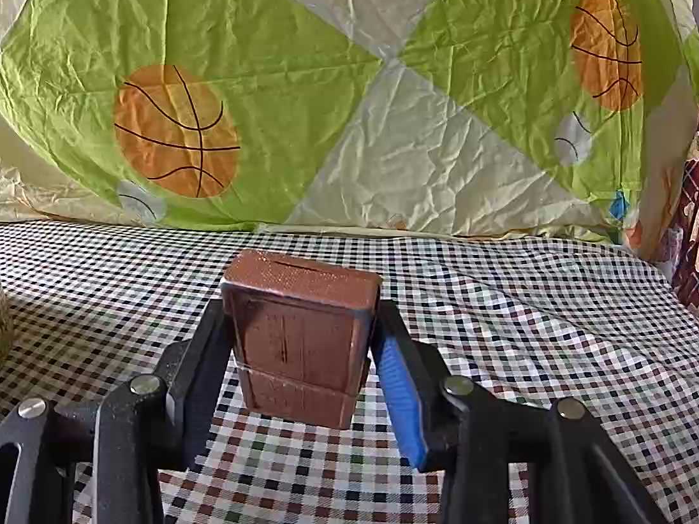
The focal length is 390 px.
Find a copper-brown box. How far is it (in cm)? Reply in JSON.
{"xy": [301, 337], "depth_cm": 10.7}
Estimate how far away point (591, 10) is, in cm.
34.5
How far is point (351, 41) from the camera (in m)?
0.387
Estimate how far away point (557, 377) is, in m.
0.217
